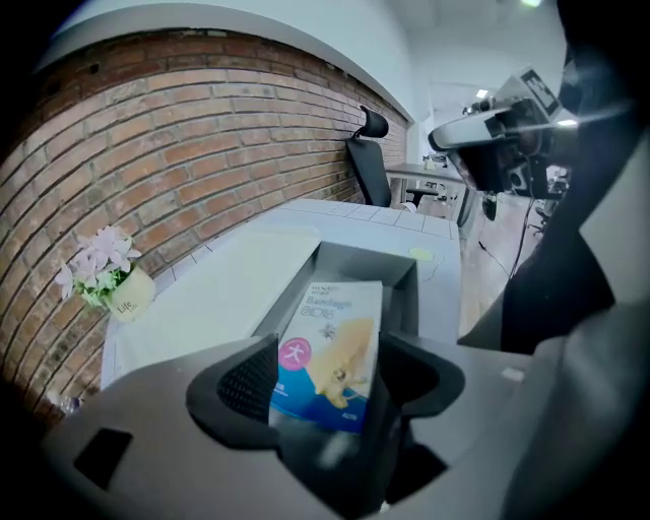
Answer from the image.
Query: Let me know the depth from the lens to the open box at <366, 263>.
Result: Maybe 20.2 cm.
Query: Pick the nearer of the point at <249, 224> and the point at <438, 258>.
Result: Pretty sure it's the point at <438, 258>.
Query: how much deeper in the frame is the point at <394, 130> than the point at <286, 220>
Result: I'd say 93.1 cm.
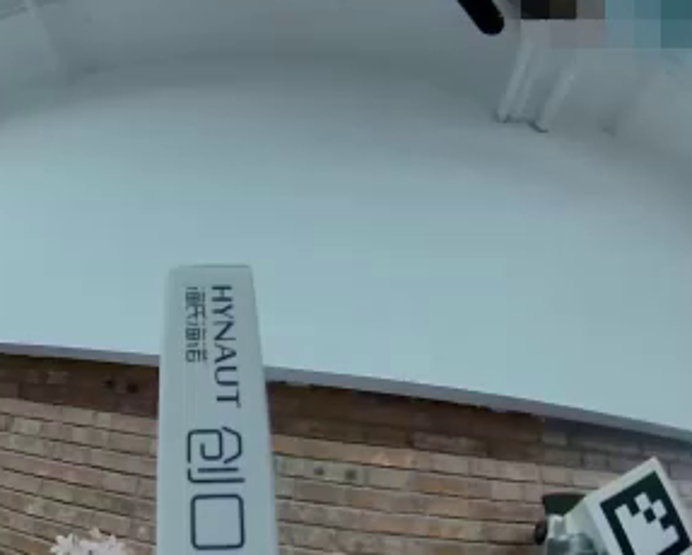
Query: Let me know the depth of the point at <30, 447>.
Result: Maybe 70.8 cm.
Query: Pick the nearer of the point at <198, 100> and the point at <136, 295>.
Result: Pretty sure it's the point at <136, 295>.
